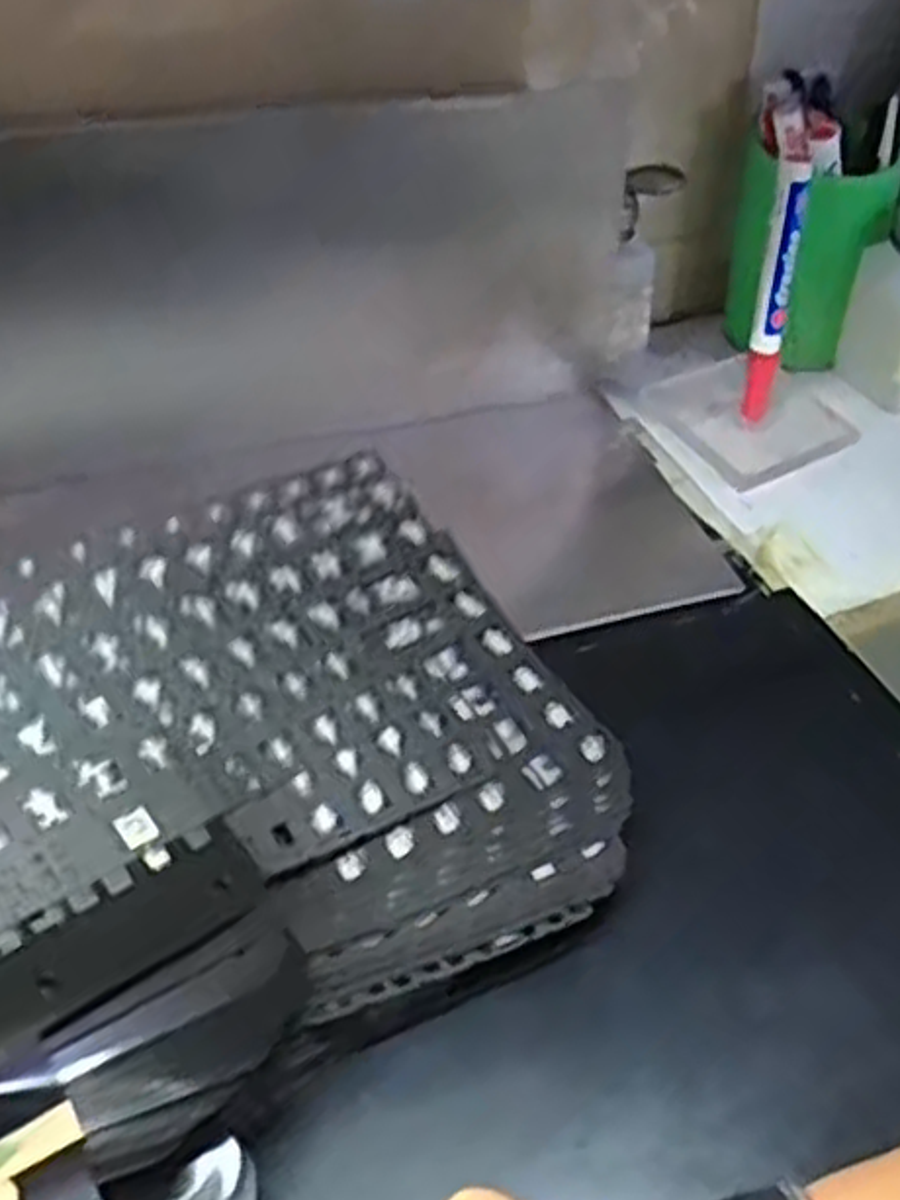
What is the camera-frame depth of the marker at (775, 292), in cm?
62.3
